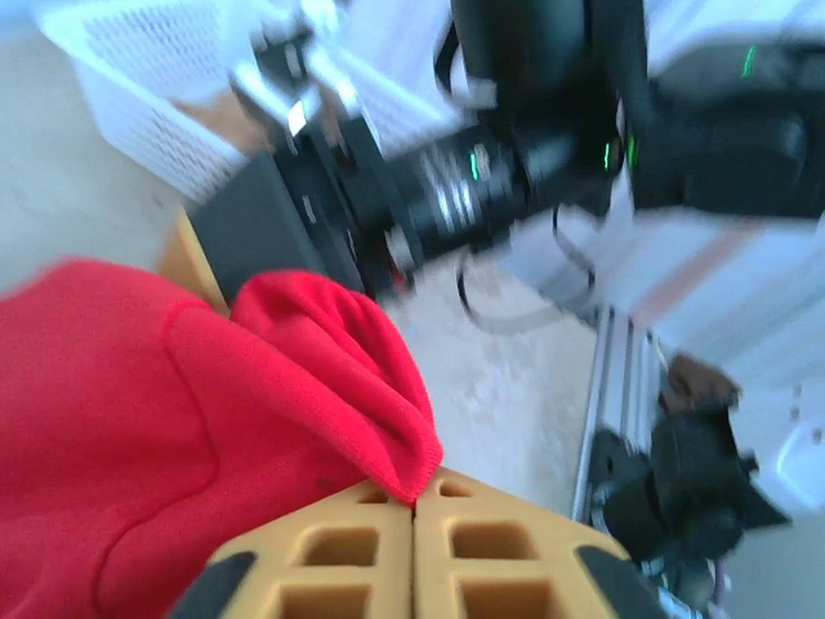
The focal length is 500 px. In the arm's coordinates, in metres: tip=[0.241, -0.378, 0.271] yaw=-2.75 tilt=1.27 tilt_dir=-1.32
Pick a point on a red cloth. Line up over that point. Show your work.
Red cloth: pixel (168, 426)
Where the gripper would land: (411, 489)
Error right in the picture ≈ -0.046 m
Error up in the picture ≈ 0.014 m
Picture right, in the arm's axes = (cos(yaw), sin(yaw)) = (cos(-2.75), sin(-2.75)) = (-0.924, -0.382)
Picture up, in the arm's axes = (-sin(yaw), cos(yaw)) = (0.382, -0.924)
Move = error right · picture right + error up · picture up = -0.046 · (-0.924, -0.382) + 0.014 · (0.382, -0.924) = (0.048, 0.005) m
Target = tip + move = (0.241, -0.378) + (0.048, 0.005) = (0.289, -0.373) m
Length of the move = √(0.048² + 0.005²) = 0.048 m
Lined up before the move (within 0.02 m)? 0.048 ≥ 0.02, so no
